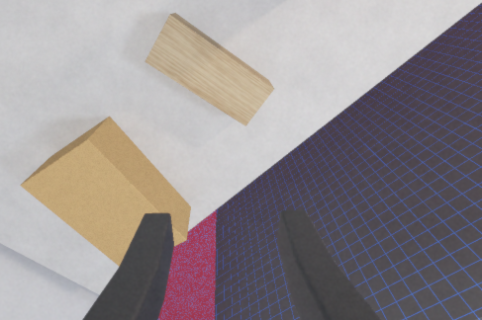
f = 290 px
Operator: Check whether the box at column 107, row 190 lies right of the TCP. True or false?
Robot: false
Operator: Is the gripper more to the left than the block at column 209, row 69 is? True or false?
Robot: false
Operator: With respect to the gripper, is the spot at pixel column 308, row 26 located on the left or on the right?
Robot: right
